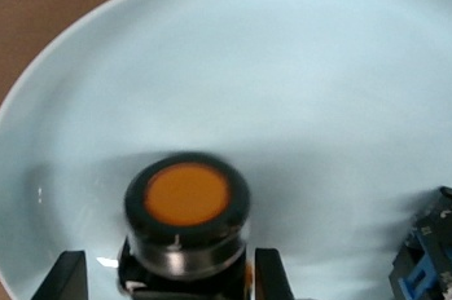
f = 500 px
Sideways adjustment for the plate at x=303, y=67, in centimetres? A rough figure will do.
It's 4 cm to the right.
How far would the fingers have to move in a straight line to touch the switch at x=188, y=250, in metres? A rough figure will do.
I estimate 0.04 m.
